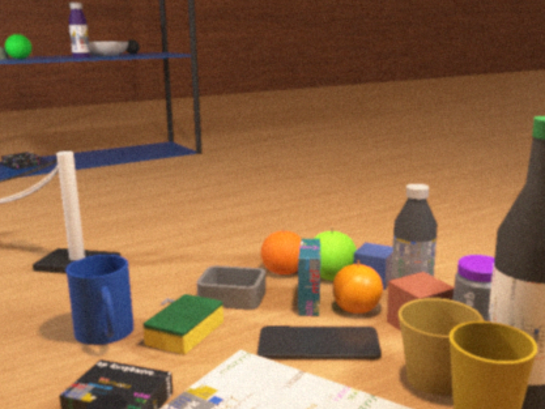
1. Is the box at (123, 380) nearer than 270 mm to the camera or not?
No
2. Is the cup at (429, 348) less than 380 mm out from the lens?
No
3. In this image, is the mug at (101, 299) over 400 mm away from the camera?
Yes
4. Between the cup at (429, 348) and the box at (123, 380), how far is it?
323 mm
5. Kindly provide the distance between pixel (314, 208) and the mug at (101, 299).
644 mm
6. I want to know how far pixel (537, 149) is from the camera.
556 mm
